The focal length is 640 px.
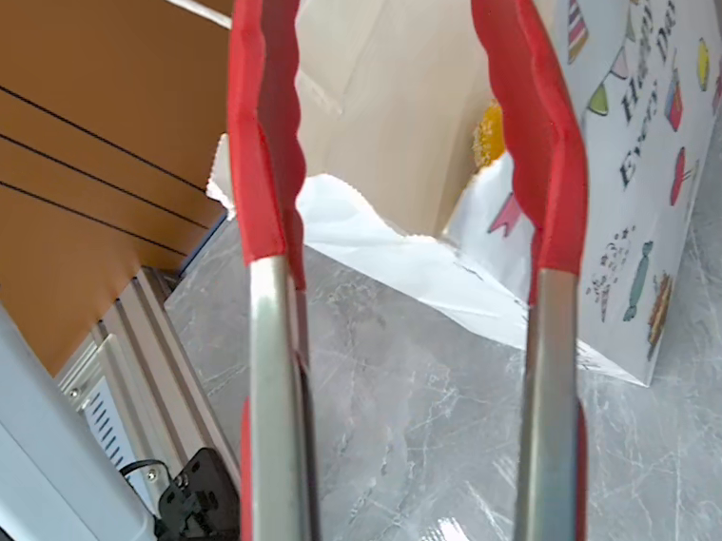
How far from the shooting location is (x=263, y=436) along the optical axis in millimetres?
89

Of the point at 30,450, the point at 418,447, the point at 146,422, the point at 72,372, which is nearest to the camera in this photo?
the point at 30,450

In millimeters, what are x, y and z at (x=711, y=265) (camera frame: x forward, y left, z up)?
(384, -221, 4)

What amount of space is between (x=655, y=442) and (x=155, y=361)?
0.468 m

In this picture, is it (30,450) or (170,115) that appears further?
(170,115)

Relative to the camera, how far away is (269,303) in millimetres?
94

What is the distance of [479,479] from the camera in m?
0.438

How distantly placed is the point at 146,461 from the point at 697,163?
49.5 cm

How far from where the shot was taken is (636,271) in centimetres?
31.3

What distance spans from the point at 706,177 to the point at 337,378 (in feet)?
1.011

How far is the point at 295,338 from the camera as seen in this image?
9.4cm

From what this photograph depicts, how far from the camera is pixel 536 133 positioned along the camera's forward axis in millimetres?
113

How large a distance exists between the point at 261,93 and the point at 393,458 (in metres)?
0.408

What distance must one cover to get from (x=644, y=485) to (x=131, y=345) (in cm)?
50.6

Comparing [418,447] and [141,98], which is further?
[141,98]

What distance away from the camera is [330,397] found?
0.527 m

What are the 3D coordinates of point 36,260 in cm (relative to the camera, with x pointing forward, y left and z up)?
(64.4, 30.6, 1.2)

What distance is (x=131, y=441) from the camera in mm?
644

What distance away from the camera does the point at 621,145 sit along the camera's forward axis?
10.05 inches

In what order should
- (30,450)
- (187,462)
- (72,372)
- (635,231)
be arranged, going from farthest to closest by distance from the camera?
(72,372), (187,462), (30,450), (635,231)

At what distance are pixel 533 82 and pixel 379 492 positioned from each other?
16.08 inches

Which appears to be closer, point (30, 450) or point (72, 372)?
point (30, 450)

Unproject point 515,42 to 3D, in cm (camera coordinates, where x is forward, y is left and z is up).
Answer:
(12.1, -3.1, 4.2)
